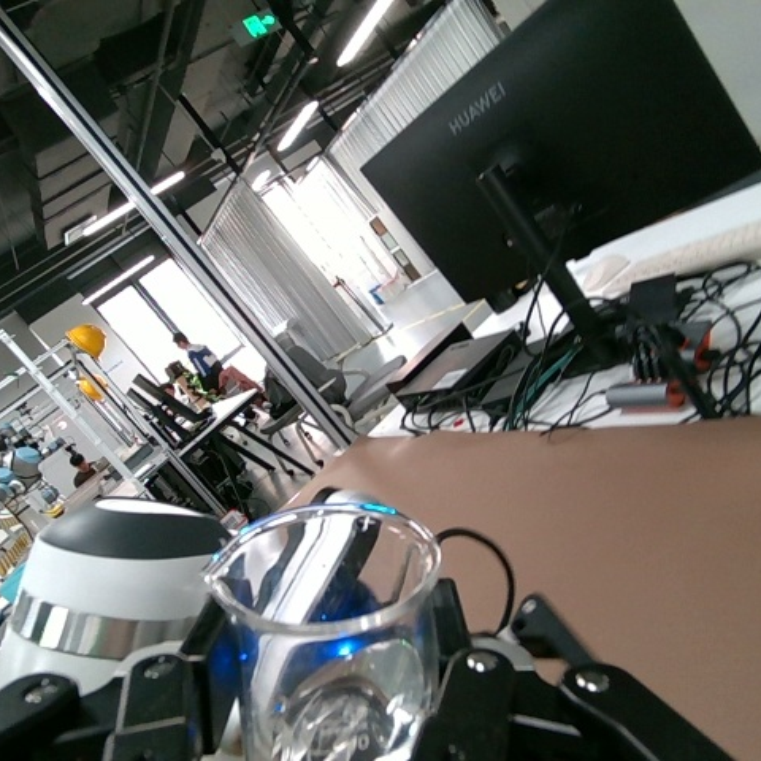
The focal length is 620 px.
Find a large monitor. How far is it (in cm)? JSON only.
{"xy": [604, 126], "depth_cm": 78.7}
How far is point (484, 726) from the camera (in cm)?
9.1
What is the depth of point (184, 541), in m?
0.252
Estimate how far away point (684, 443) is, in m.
0.612
